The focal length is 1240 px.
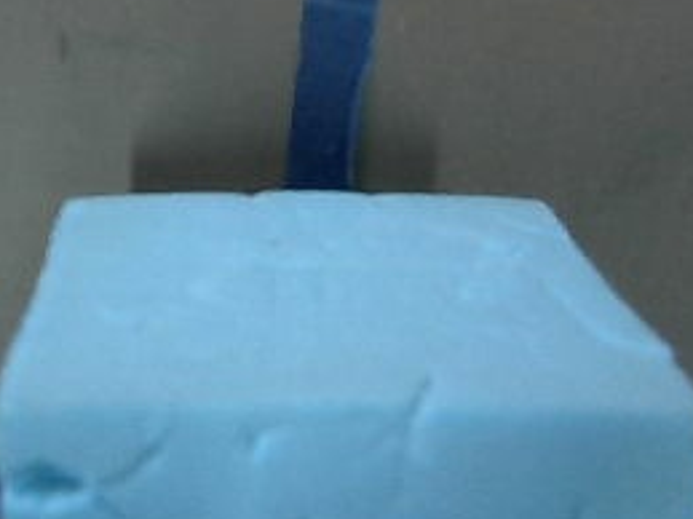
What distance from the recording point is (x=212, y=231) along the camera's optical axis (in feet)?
0.457

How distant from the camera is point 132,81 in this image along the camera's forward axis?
16.5 centimetres

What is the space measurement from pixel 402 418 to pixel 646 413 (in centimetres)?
2.0

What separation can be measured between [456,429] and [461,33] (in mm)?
76

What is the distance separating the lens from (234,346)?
0.371ft

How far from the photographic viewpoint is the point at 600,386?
11.1 cm

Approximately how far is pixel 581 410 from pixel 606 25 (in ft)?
0.254

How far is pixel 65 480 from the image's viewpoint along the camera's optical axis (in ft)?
0.339

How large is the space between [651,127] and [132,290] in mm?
83

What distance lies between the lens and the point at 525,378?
4.35 inches

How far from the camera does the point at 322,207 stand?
14.9 cm

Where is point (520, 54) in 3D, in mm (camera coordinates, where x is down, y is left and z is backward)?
(-28, -23, -169)

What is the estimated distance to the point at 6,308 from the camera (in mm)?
174

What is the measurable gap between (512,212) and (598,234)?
0.100 feet

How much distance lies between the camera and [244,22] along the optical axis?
0.164 m

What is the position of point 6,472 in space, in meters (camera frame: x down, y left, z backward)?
(0.018, 0.028, -0.103)

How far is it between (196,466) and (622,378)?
3.8cm

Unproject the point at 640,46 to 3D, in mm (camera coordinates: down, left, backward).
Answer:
(-29, -39, -170)
